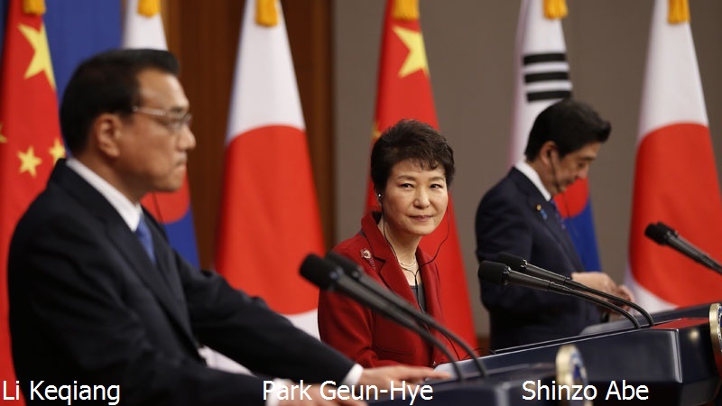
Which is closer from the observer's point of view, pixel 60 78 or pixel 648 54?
pixel 60 78

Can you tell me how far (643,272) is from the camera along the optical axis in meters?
10.1

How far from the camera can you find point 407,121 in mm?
5527

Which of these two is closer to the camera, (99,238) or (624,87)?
(99,238)

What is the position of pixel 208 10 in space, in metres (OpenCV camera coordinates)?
(-0.92, -1.16, 12.22)

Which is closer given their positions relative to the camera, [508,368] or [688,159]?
[508,368]

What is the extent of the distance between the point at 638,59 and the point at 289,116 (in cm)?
376

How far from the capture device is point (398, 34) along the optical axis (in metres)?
9.59

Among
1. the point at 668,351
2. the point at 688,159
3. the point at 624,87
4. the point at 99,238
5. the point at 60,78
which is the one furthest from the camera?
the point at 624,87

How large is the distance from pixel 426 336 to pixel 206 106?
8785 millimetres

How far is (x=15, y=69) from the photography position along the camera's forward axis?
7941 mm

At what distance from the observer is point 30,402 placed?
3.48 m

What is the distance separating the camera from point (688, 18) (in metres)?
10.4

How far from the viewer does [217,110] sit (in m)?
12.3

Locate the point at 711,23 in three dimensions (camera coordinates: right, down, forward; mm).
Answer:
(2111, -1079, 12180)

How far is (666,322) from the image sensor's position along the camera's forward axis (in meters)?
5.46

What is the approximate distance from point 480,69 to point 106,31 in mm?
4464

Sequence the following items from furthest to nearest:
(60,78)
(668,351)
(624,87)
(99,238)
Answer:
(624,87) > (60,78) > (668,351) > (99,238)

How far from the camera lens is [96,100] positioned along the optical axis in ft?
11.9

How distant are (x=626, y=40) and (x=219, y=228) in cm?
411

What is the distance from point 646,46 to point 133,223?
8971mm

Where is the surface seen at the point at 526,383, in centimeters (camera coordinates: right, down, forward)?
(28, 31, 346)

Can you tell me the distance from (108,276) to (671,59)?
23.8ft
